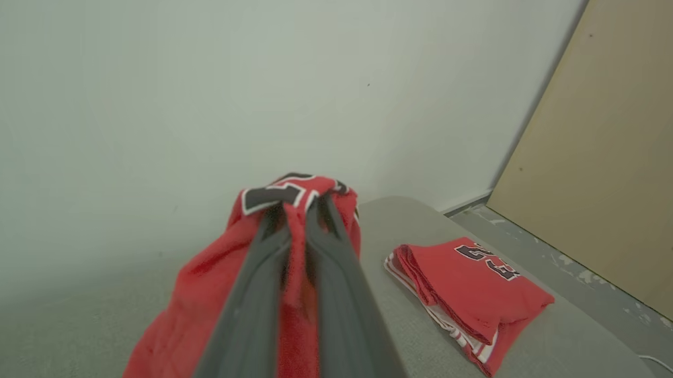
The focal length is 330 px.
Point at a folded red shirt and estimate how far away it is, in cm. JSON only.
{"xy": [470, 288], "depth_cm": 41.9}
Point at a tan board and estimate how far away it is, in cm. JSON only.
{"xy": [637, 161], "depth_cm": 100.5}
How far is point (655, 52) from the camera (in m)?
0.921
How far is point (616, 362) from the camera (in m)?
0.405
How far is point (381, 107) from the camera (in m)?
0.724
